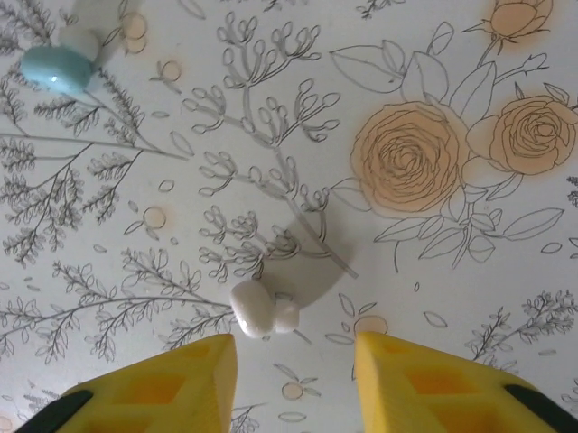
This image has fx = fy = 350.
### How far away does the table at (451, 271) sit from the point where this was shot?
12.8 centimeters.

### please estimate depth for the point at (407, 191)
12.5 centimeters.

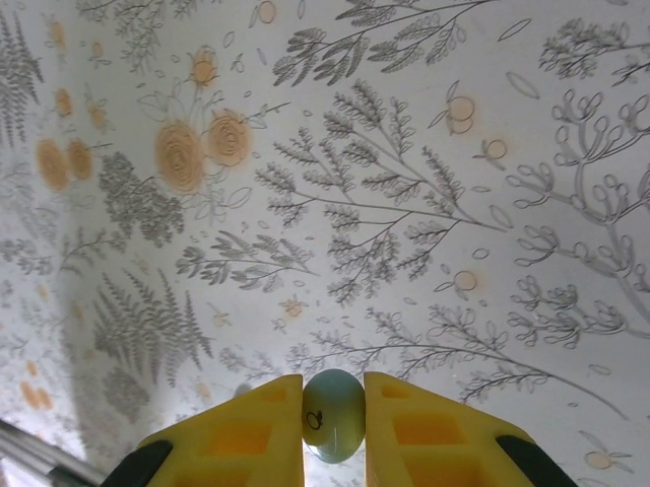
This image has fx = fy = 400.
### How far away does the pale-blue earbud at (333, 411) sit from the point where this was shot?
8.4 centimeters.

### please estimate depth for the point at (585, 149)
13.4 centimeters.

